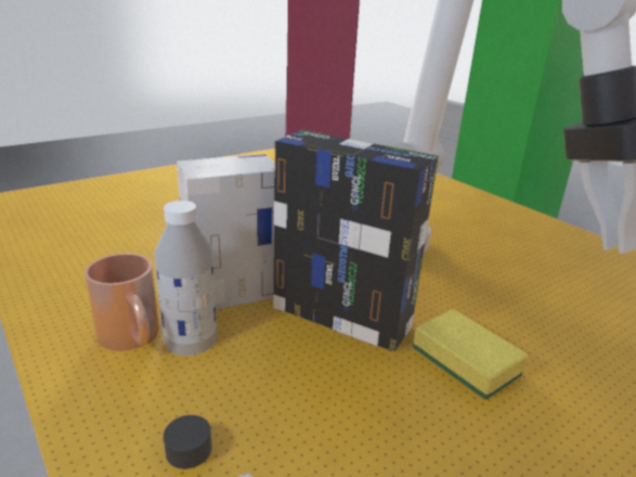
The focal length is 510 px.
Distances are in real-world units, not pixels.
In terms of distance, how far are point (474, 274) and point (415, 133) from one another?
216 mm

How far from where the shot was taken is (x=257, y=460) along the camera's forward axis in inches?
16.88

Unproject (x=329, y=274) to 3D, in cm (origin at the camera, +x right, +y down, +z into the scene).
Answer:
(1.3, 4.1, 56.7)

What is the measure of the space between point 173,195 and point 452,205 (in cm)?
52.0

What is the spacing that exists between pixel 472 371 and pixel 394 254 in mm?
139

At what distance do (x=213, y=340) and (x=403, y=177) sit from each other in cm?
27.1

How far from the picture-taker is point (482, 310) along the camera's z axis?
64.6cm

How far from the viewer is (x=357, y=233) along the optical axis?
1.736 ft

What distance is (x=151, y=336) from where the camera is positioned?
56.0cm

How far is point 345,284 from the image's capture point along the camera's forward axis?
22.12 inches

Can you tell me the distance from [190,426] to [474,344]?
0.971 ft

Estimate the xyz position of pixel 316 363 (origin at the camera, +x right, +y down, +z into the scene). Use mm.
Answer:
(-1, 133, 541)

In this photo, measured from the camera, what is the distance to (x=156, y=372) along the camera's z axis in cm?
51.8

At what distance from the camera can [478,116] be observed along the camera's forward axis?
222.0cm

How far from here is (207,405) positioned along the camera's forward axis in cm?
48.1

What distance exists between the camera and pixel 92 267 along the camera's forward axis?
54.3 centimetres

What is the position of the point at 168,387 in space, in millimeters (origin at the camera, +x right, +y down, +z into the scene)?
(-147, 147, 500)
